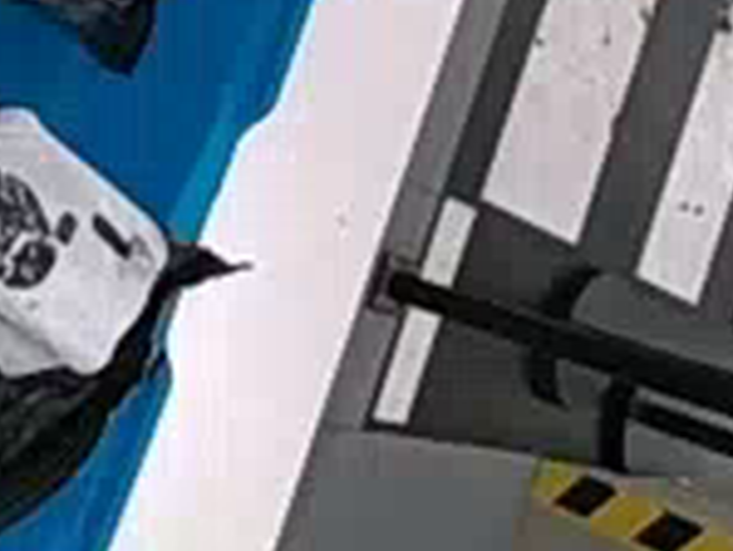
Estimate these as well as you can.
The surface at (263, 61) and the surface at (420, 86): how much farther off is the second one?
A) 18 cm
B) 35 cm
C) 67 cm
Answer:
A) 18 cm
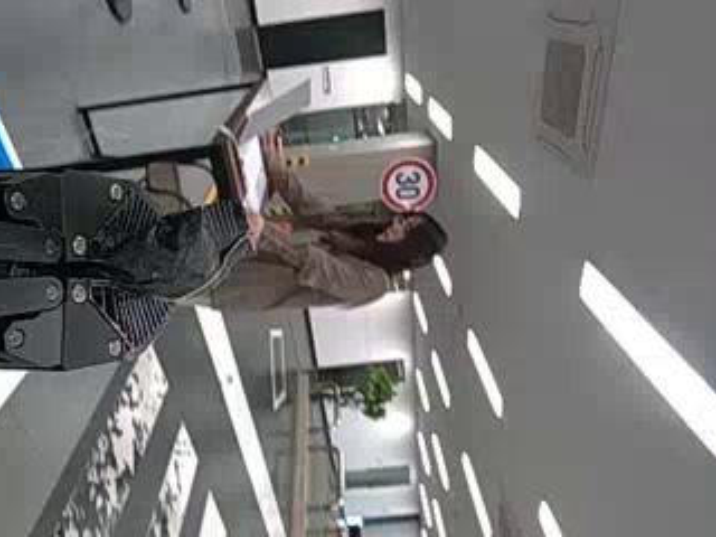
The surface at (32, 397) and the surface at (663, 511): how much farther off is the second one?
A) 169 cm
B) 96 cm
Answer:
B) 96 cm
